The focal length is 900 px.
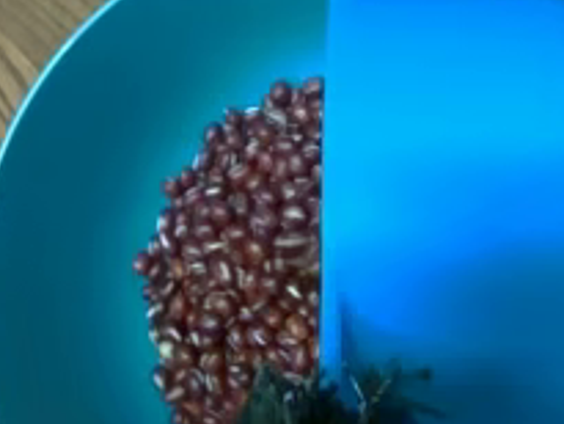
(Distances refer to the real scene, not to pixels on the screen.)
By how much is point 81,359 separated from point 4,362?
0.94 inches

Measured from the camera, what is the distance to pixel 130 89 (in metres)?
0.25

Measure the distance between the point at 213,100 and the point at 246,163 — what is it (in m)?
0.02

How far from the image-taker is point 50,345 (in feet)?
0.80

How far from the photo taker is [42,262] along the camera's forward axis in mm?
246

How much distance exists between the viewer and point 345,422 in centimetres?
8.8

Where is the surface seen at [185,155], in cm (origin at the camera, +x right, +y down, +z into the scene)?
(-2.9, -1.8, 27.6)

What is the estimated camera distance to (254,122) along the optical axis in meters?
0.27

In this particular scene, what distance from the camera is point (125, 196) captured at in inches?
10.49

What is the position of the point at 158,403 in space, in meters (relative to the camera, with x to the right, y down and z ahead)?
(-0.033, 0.052, 0.258)

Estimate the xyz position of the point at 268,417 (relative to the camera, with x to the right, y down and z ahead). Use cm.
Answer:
(-0.1, 1.8, 8.5)

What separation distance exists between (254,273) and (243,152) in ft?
0.12

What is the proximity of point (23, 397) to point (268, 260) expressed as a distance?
71 millimetres

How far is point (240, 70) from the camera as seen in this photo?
26.5 cm

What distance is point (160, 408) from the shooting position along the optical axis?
10.17 inches

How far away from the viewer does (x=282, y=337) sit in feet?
0.81
